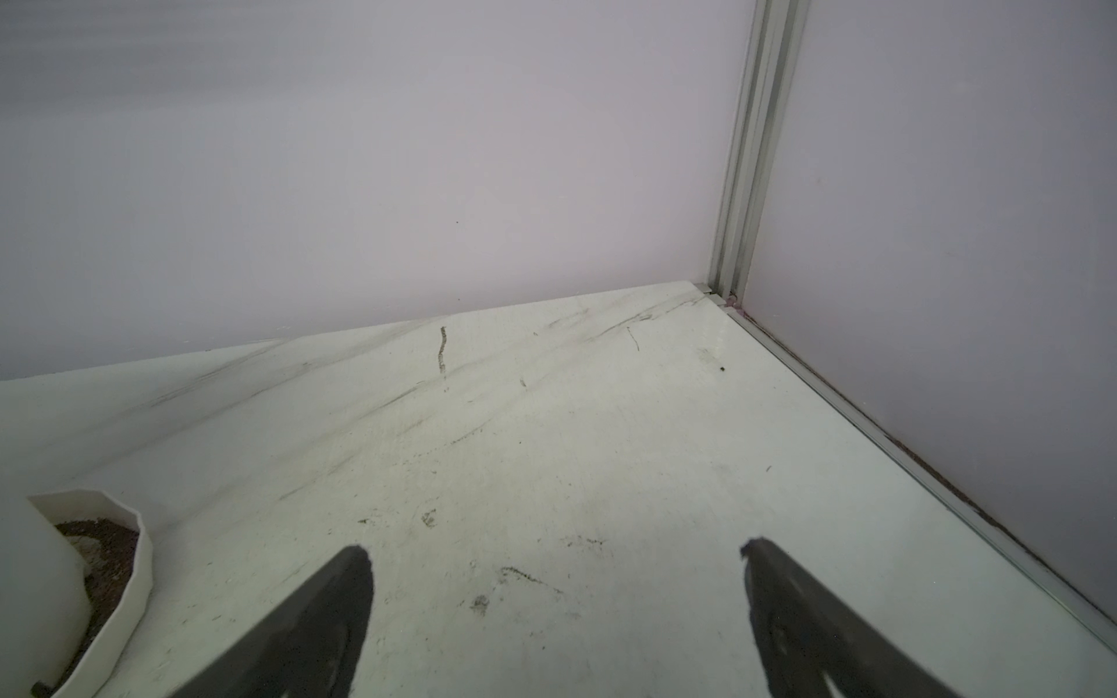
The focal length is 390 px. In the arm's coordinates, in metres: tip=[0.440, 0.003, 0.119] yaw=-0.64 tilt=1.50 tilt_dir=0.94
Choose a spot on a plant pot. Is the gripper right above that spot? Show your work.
Plant pot: at (87, 500)
Spot straight below the gripper: below the image
Gap right in the image ≈ -0.263 m
Gap up in the image ≈ 0.092 m
Image right, in the arm's axes = (cos(yaw), sin(yaw)) = (cos(-0.64), sin(-0.64)) = (0.802, -0.597)
Image up, in the arm's axes = (-sin(yaw), cos(yaw)) = (0.597, 0.802)
Move = gap right × image right + gap up × image up = -0.263 × (0.802, -0.597) + 0.092 × (0.597, 0.802) = (-0.156, 0.231) m
Goal = tip + move = (0.440, 0.003) + (-0.156, 0.231) = (0.284, 0.234) m
Length of the move = √((-0.156)² + 0.231²) = 0.279 m
Lined up (within 0.02 m)? 0.279 ≥ 0.02, so no
